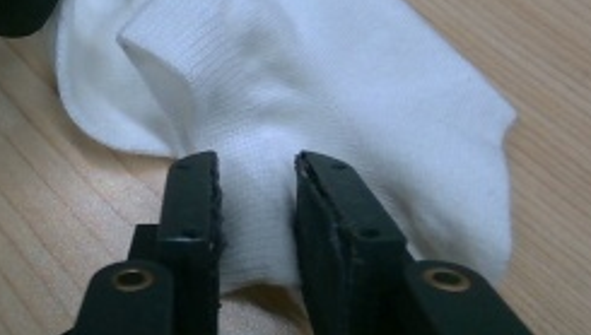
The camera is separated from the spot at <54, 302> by 101 millimeters.
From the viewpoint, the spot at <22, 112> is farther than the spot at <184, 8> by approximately 32 millimeters.
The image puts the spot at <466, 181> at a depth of 95 millimeters.
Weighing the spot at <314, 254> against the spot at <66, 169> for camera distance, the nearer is the spot at <314, 254>.
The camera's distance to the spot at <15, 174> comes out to 113 millimeters.
